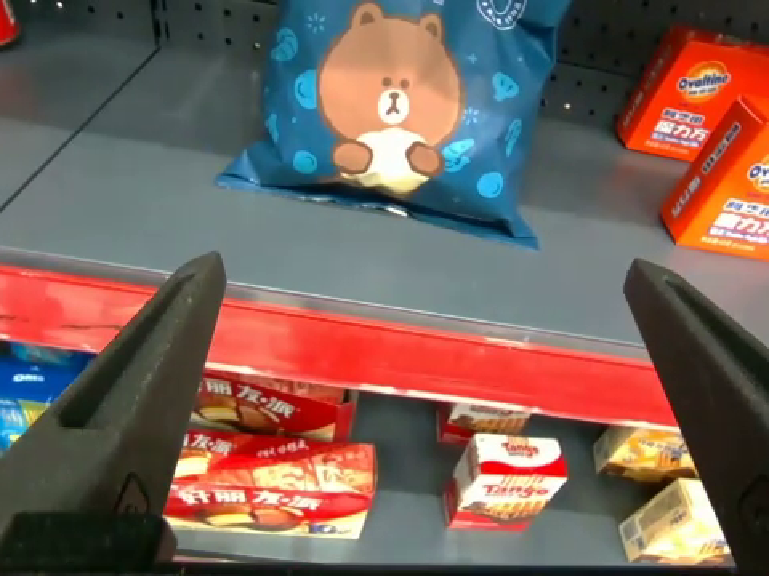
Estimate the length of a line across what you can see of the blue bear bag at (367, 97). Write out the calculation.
Real span: about 16.7 cm
Opposite edges: (267, 84), (533, 121)
Span in the image = sqrt((533 - 267)^2 + (121 - 84)^2) = 269 px
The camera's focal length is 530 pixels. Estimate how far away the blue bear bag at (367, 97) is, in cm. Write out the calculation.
Depth = focal length * real span / span in the image = 530 * 16.7 / 269 = 32.9 cm
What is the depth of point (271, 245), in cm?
30.6
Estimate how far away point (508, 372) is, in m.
0.300
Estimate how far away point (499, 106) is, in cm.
32.4
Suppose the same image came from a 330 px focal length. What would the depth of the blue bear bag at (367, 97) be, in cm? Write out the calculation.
Depth = focal length * real span / span in the image = 330 * 16.7 / 269 = 20.5 cm
